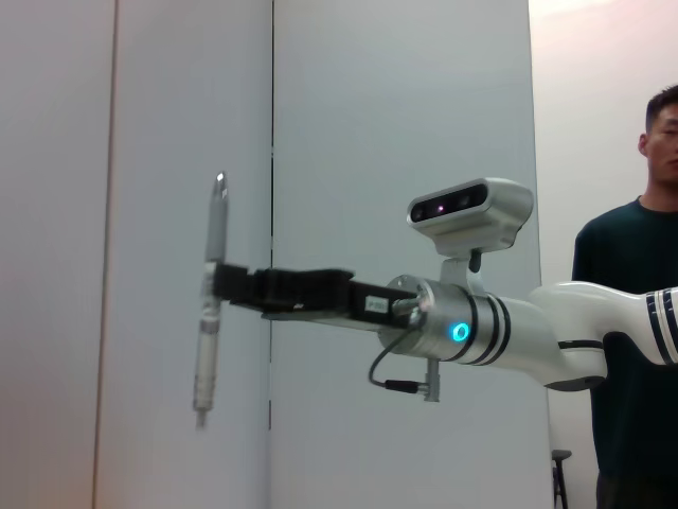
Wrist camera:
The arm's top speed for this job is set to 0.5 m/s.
Range to point (636,389) (centimetres)? Leave out the unit.
Answer: 158.4
Is the distance from the camera to point (600,21) smaller than the distance from the camera to the person at (627,414)?
Answer: no
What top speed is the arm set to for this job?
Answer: 0.5 m/s
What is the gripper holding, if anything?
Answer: A silver and white pen
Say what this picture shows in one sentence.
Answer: A robot arm with a camera on it holds up a pen-like object in front of pale panels while a person stands at the right.
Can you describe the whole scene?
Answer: A white and silver robot arm reaches in from the right, with a camera mounted on top and a black gripper holding a slim pen-like object upright. Behind it are pale, flat panels. A person in a dark top stands at the right edge, partly out of view.
